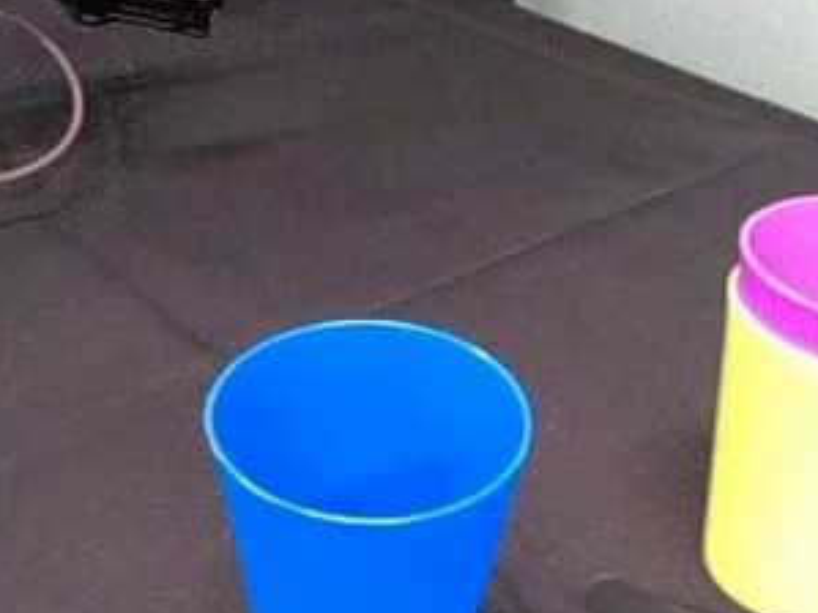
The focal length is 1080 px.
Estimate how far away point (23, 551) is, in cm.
29.2
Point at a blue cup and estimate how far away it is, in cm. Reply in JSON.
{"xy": [367, 444], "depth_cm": 25.4}
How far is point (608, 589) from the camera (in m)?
0.282
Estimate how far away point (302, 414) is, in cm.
24.4
